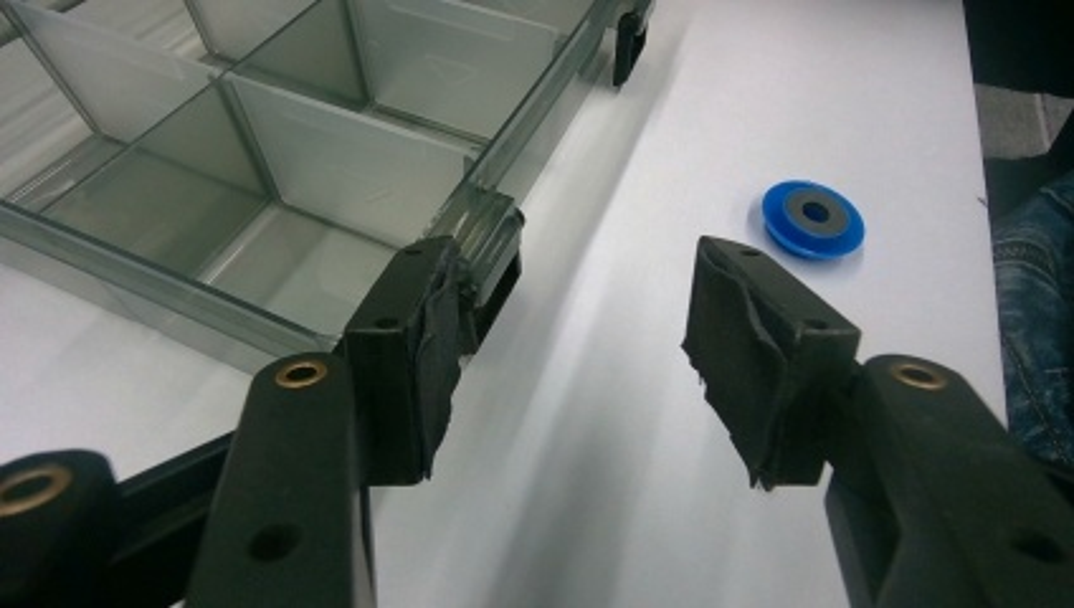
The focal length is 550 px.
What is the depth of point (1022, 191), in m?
0.272
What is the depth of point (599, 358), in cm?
13.2
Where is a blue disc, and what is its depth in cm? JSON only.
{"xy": [814, 224], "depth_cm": 15.2}
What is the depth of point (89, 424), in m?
0.115
